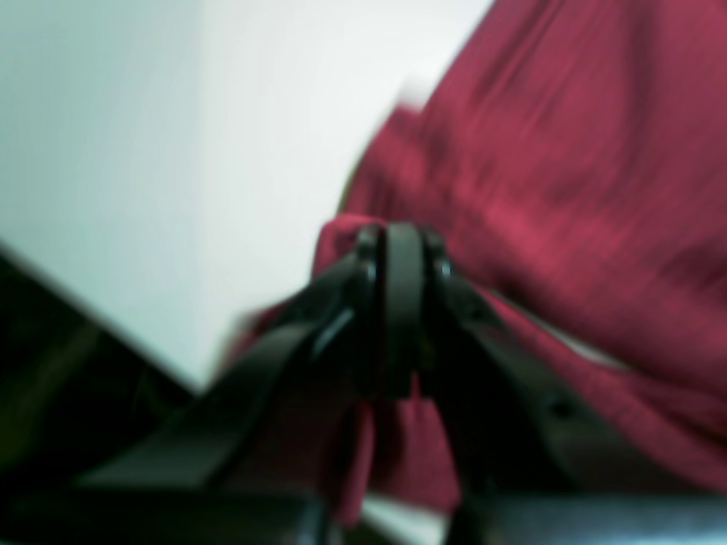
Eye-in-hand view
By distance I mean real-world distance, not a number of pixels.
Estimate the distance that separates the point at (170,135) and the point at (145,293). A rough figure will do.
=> 0.07 m
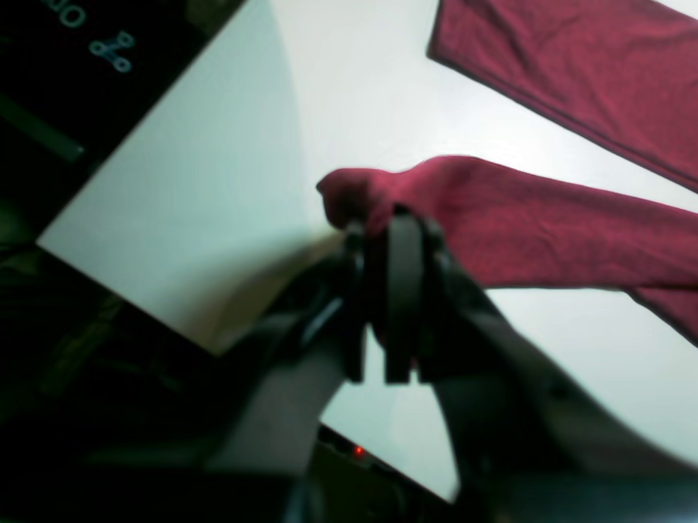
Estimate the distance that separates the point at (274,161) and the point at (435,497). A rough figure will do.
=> 0.22 m
